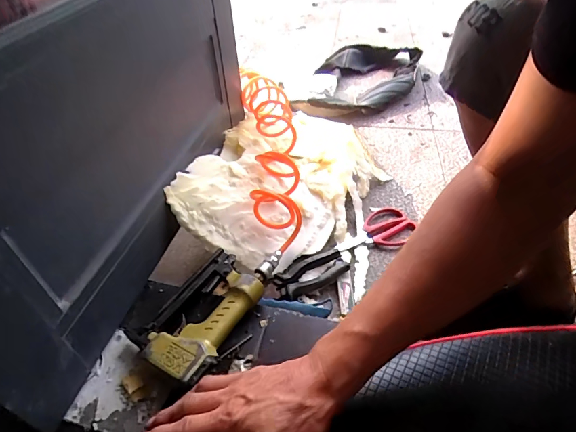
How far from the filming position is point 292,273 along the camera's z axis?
64.1 cm

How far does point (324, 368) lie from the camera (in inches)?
11.73

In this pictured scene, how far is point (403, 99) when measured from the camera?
3.755 feet

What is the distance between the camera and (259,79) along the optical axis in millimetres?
870

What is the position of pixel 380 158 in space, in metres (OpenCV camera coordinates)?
(0.223, -0.138, 0.925)

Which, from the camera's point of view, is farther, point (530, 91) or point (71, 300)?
point (71, 300)

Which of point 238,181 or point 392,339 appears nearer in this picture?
point 392,339

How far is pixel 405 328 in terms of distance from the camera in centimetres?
30.2

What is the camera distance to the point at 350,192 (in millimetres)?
765

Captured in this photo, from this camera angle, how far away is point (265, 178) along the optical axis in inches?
27.91

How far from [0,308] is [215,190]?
35.6 cm

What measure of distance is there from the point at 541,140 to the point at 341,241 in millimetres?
462

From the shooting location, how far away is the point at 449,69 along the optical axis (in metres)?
0.411

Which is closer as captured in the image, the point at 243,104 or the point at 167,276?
the point at 167,276

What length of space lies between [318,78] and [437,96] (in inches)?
14.53

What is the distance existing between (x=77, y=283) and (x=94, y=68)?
557mm

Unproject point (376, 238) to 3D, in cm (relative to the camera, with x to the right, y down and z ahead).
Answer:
(16.2, 4.2, 70.5)

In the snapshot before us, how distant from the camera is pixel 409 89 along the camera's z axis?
1159 mm

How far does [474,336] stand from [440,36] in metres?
1.607

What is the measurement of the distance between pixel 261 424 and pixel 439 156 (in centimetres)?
81.7

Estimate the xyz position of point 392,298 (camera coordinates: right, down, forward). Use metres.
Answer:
(0.083, 0.065, 0.303)

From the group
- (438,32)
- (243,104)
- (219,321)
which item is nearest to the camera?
(219,321)

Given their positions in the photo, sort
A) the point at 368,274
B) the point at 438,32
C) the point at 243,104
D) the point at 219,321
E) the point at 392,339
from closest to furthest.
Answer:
the point at 392,339 → the point at 219,321 → the point at 368,274 → the point at 243,104 → the point at 438,32
